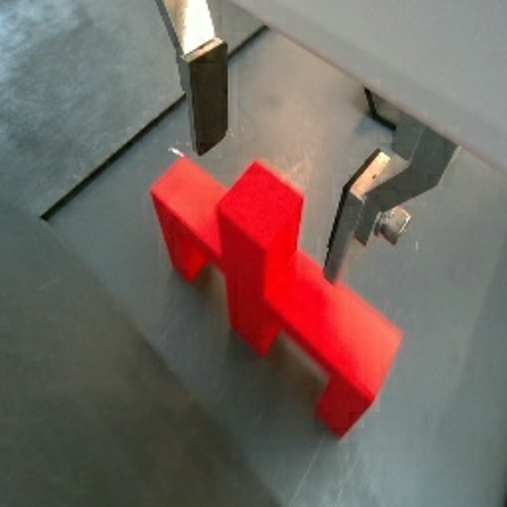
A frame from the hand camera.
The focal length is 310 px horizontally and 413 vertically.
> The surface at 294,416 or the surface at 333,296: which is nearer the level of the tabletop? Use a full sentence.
The one that's lower is the surface at 294,416.
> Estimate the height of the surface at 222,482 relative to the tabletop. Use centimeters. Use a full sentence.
Measured up from the tabletop, the surface at 222,482 is at 2.6 cm.
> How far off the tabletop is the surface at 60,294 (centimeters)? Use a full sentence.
Relative to the tabletop, the height of the surface at 60,294 is 3.4 cm.
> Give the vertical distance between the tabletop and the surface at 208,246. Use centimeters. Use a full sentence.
Relative to the tabletop, the height of the surface at 208,246 is 6.6 cm.
